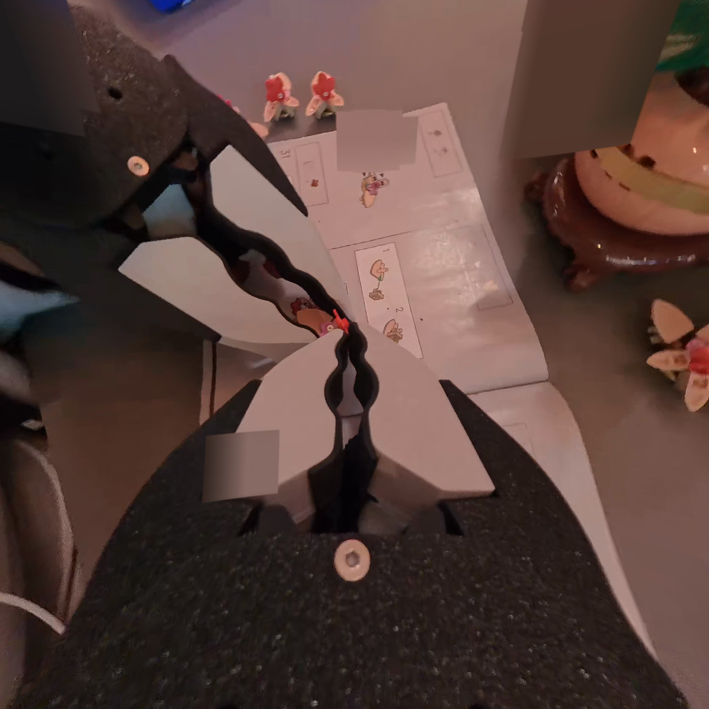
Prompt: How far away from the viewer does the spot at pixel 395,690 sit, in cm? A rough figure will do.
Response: 4

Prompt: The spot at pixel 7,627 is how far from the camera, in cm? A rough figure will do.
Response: 13

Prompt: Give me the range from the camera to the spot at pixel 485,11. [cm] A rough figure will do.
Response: 23

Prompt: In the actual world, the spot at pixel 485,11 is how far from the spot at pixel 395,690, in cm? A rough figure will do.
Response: 38

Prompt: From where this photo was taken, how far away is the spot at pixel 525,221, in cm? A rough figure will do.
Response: 17

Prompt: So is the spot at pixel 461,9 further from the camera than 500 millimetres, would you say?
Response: No.

